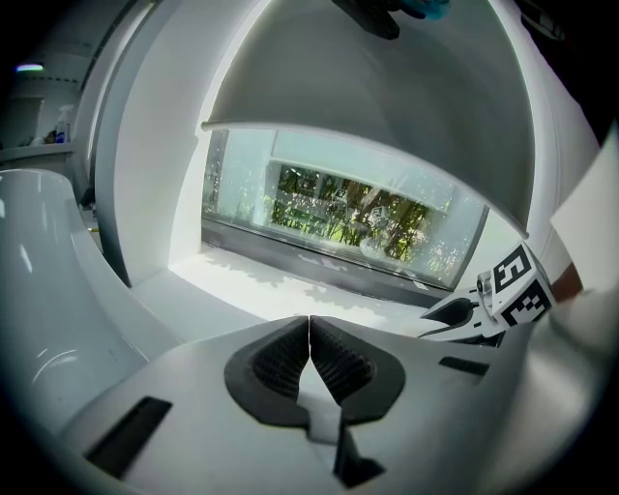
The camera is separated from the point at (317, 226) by 563mm.
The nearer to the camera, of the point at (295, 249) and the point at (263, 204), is the point at (295, 249).
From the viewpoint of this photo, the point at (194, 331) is 166mm away.
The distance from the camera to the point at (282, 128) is 196mm.
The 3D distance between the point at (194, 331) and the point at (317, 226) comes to 489mm.
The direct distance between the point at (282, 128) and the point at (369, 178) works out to 380mm.
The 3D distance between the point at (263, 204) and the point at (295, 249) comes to 280mm.
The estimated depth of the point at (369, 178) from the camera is 470mm.
